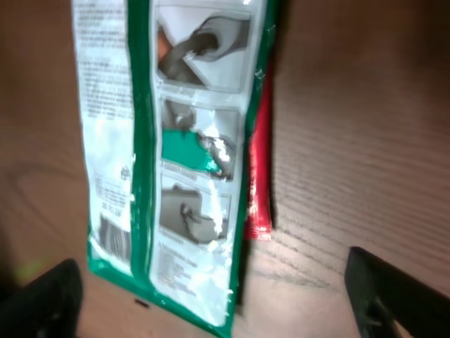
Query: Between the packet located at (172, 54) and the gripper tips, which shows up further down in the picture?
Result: The gripper tips
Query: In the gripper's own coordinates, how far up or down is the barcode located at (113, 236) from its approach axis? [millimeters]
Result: Down: 72 millimeters
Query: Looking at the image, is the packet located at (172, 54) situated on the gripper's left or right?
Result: Left
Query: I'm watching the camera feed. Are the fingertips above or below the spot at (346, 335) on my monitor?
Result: Above
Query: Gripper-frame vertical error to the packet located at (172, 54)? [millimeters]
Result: Up: 58 millimeters
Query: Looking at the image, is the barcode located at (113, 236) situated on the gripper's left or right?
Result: Left
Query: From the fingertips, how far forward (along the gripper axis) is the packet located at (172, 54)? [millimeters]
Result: 103 millimeters
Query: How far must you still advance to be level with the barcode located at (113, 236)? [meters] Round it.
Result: 0.12 meters
